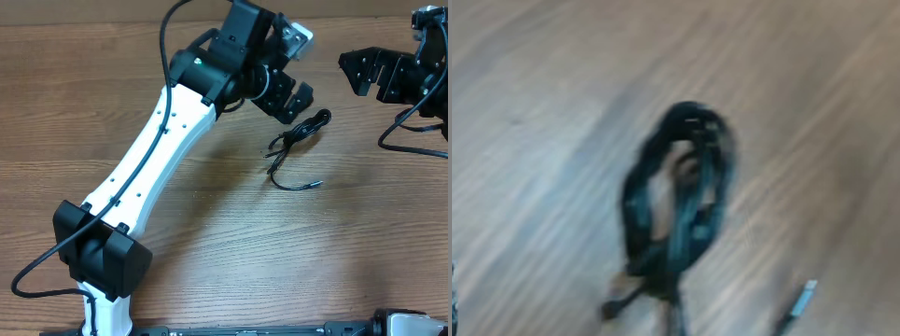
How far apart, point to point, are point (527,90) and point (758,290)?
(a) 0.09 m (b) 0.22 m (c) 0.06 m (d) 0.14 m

(b) 0.22 m

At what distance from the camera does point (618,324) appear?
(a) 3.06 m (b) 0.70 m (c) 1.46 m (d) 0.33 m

(d) 0.33 m

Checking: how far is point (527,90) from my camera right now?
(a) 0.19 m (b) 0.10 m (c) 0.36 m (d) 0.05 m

(c) 0.36 m

